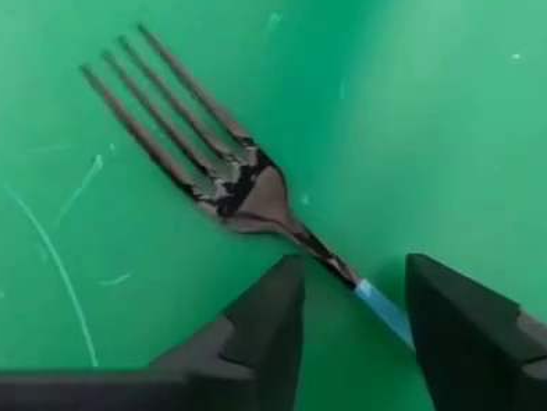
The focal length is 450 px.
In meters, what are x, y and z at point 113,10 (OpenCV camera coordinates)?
(-0.037, -0.045, 0.105)

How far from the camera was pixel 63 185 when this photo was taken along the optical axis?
0.317 ft

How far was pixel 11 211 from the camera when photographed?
0.095 m

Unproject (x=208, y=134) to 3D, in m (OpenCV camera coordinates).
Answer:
(-0.014, -0.016, 0.100)

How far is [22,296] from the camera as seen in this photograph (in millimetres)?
92

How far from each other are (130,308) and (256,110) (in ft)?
0.162

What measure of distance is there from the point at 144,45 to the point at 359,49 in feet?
0.164

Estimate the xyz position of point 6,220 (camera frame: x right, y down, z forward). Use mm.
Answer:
(-54, 3, 95)

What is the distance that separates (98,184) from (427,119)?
75 millimetres

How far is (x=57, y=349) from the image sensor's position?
0.297 ft

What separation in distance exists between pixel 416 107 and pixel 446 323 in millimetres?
50

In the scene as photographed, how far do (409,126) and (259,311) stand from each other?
0.056 meters

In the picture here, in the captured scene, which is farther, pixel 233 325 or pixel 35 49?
pixel 35 49

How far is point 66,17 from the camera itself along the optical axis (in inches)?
4.10

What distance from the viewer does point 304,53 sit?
104mm

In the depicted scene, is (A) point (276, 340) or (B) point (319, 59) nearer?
(A) point (276, 340)

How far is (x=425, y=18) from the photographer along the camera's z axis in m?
0.107

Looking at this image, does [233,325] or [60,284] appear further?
[60,284]

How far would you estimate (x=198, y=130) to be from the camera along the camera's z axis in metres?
0.100

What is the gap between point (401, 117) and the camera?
102 mm
